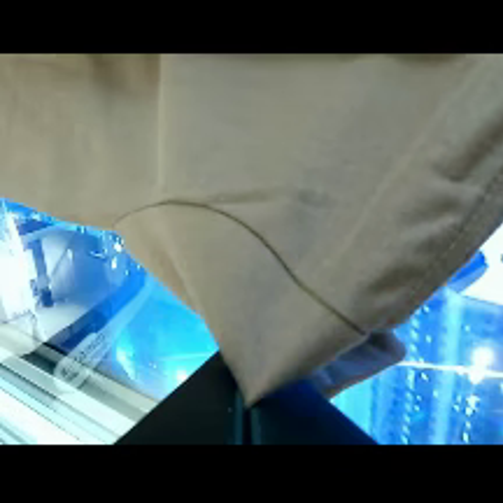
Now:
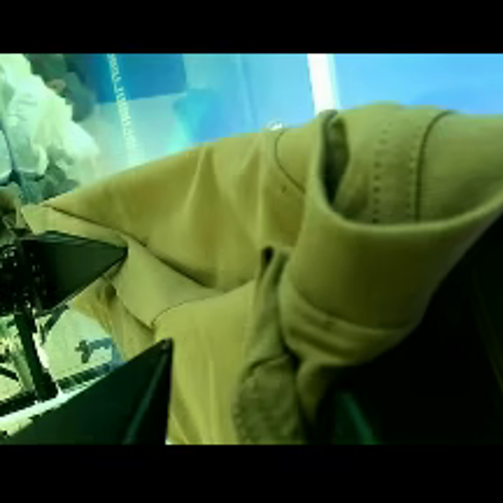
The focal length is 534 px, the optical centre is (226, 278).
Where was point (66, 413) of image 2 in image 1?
on the gripper
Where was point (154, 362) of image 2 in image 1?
on the gripper
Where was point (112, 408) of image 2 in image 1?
on the gripper
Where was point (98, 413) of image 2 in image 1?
on the gripper
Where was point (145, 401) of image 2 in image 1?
on the gripper
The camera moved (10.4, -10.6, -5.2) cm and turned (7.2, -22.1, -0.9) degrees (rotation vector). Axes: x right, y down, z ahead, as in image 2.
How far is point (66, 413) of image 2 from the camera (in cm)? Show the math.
Same point in image 1: it moves with the camera, so can't triangulate
Depth ≈ 11.4 cm
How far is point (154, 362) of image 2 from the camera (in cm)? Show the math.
Same point in image 1: it moves with the camera, so can't triangulate
Depth ≈ 14.5 cm
